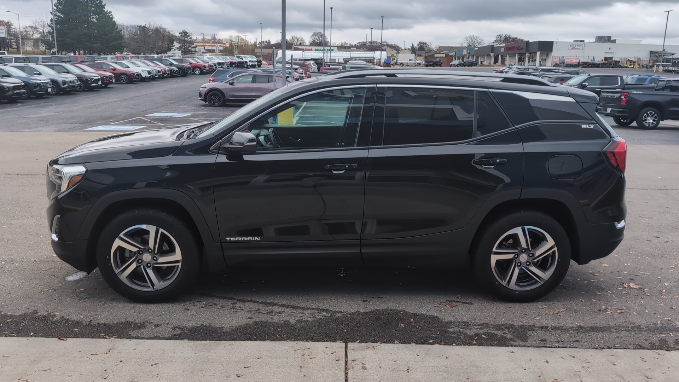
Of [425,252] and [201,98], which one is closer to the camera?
[425,252]

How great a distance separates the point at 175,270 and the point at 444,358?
2.12 metres

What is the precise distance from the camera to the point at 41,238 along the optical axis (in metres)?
5.71

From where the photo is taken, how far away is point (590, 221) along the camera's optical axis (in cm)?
417

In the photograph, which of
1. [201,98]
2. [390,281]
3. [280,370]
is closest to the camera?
[280,370]

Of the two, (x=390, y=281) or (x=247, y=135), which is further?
(x=390, y=281)

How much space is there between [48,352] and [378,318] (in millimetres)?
2225

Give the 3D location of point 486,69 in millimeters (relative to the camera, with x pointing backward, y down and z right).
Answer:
(-77812, -17613, 21419)

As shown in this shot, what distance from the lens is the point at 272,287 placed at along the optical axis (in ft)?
15.0

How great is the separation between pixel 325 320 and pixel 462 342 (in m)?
0.99

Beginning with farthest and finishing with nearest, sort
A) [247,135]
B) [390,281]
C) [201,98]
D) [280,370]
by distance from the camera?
1. [201,98]
2. [390,281]
3. [247,135]
4. [280,370]

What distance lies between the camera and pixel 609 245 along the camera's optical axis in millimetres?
4258

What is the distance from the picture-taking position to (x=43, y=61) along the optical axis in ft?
130

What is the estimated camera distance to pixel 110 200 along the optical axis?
396 cm

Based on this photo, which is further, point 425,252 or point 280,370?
point 425,252

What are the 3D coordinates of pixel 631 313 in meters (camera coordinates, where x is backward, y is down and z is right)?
(-4.15, 0.95, 2.27)

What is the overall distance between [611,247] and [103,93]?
103 feet

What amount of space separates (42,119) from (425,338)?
18.7m

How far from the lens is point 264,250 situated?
13.5 feet

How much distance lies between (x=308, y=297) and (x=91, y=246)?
1739 millimetres

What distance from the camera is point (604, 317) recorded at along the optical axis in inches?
160

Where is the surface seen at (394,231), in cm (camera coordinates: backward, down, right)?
(-413, 31, 42)

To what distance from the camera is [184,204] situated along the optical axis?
3992mm
